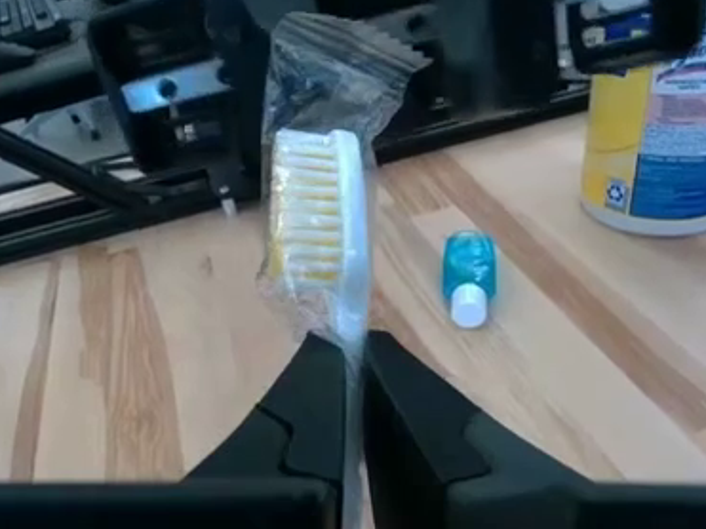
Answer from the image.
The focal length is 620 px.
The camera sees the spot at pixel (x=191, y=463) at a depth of 356 mm.
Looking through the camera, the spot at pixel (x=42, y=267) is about 546 mm away.
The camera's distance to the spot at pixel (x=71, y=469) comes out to 359 mm.
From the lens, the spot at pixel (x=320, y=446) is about 66 mm away.
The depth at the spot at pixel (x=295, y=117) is 131 mm.
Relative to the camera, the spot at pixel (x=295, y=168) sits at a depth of 116 mm.
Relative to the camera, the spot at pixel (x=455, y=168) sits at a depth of 612 mm.
